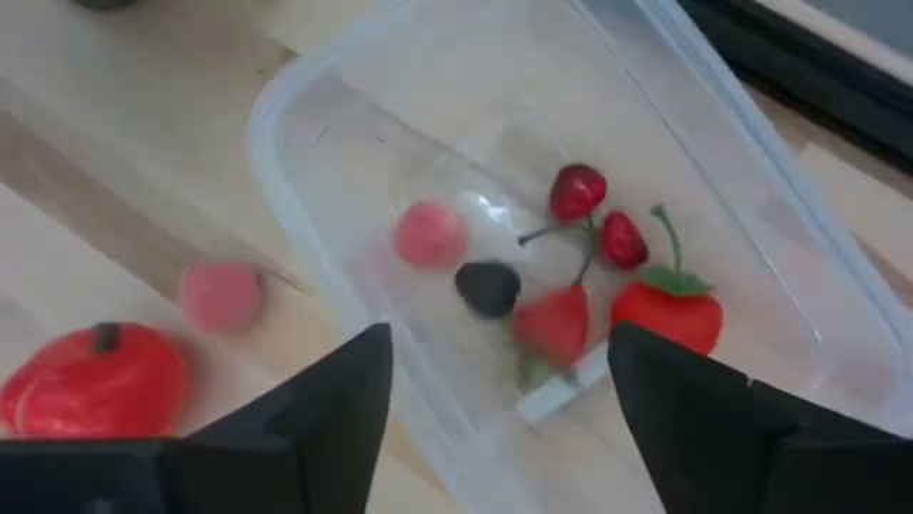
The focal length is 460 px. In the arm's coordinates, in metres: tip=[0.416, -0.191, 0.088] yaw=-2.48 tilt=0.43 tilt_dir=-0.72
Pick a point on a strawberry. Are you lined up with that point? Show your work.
Strawberry: at (555, 327)
Going straight down, the gripper lands at: (499, 315)
Offset right in the picture ≈ 0.023 m
Offset up in the picture ≈ -0.004 m
Picture right, in the arm's axes = (cos(yaw), sin(yaw)) = (cos(-2.48), sin(-2.48)) = (-0.789, -0.614)
Picture up, in the arm's axes = (-sin(yaw), cos(yaw)) = (0.614, -0.789)
Move = offset right × picture right + offset up × picture up = 0.023 × (-0.789, -0.614) + (-0.004) × (0.614, -0.789) = (-0.021, -0.011) m
New position = tip + move = (0.416, -0.191) + (-0.021, -0.011) = (0.395, -0.202) m
Length of the move = √((-0.021)² + (-0.011)²) = 0.024 m
Lined up (within 0.02 m)? 0.024 ≥ 0.02, so no
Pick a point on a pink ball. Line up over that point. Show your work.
Pink ball: at (430, 232)
Going straight down, the gripper lands at: (499, 315)
Offset right in the picture ≈ -0.031 m
Offset up in the picture ≈ 0.037 m
Picture right, in the arm's axes = (cos(yaw), sin(yaw)) = (cos(-2.48), sin(-2.48)) = (-0.789, -0.614)
Picture up, in the arm's axes = (-sin(yaw), cos(yaw)) = (0.614, -0.789)
Move = offset right × picture right + offset up × picture up = -0.031 × (-0.789, -0.614) + 0.037 × (0.614, -0.789) = (0.047, -0.010) m
New position = tip + move = (0.416, -0.191) + (0.047, -0.010) = (0.463, -0.201) m
Length of the move = √(0.047² + (-0.010)²) = 0.048 m
Lined up before the move (within 0.02 m)? 0.048 ≥ 0.02, so no
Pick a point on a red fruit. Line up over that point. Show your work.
Red fruit: at (99, 377)
Going straight down, the gripper lands at: (499, 315)
Offset right in the picture ≈ -0.148 m
Offset up in the picture ≈ -0.021 m
Picture right, in the arm's axes = (cos(yaw), sin(yaw)) = (cos(-2.48), sin(-2.48)) = (-0.789, -0.614)
Picture up, in the arm's axes = (-sin(yaw), cos(yaw)) = (0.614, -0.789)
Move = offset right × picture right + offset up × picture up = -0.148 × (-0.789, -0.614) + (-0.021) × (0.614, -0.789) = (0.104, 0.107) m
New position = tip + move = (0.416, -0.191) + (0.104, 0.107) = (0.520, -0.084) m
Length of the move = √(0.104² + 0.107²) = 0.149 m
Lined up before the move (within 0.02 m)? 0.149 ≥ 0.02, so no
